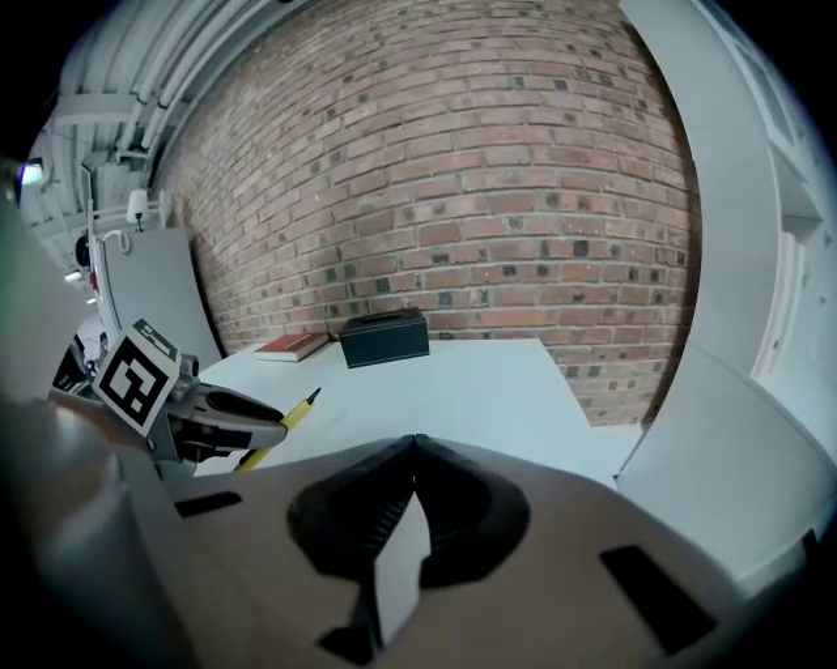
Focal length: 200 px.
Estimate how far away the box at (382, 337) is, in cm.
45.1
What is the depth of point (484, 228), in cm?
42.7
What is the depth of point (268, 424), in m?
0.165
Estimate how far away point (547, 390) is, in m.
0.288
